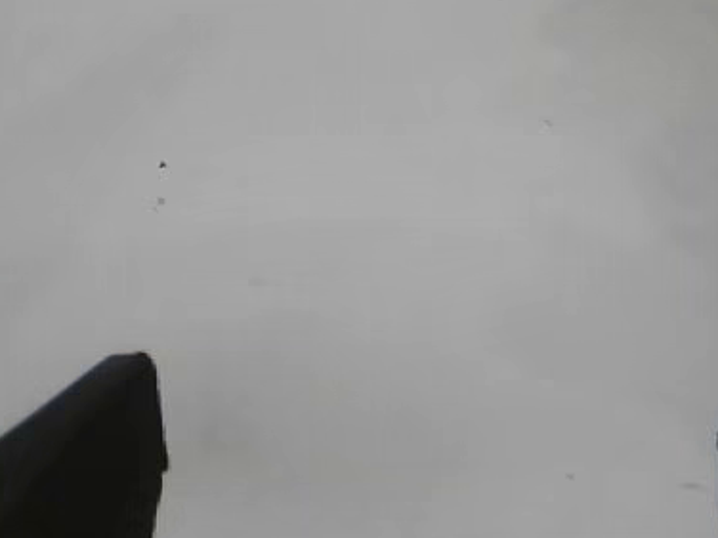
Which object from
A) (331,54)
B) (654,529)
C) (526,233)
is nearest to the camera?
(654,529)

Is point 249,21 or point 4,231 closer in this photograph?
point 4,231

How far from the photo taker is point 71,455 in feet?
0.32

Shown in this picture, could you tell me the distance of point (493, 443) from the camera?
14.41 inches

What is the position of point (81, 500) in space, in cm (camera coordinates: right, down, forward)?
(-2.5, 2.1, 9.5)

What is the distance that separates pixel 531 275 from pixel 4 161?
0.23 metres

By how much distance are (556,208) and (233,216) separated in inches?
5.42

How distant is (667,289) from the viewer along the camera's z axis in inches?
15.52

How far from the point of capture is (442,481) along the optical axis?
360 mm

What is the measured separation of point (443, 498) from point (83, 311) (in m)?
0.16

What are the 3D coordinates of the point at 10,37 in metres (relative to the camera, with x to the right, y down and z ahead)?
(-0.166, -0.112, 0.484)

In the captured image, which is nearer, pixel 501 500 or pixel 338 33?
pixel 501 500

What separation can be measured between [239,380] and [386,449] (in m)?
0.06

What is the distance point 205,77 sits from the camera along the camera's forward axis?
1.528 ft

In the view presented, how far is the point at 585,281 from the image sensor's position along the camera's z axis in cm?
39.8

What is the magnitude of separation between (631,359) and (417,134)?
0.14 m

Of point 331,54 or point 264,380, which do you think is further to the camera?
point 331,54

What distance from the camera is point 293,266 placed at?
41.0 centimetres

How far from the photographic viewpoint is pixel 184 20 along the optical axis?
19.13 inches

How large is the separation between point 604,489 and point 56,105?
0.959 ft

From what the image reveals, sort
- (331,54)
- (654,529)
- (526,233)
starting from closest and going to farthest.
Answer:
(654,529) → (526,233) → (331,54)

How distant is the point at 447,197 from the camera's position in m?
0.42

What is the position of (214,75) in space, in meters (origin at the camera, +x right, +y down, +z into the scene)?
(-0.067, -0.091, 0.466)
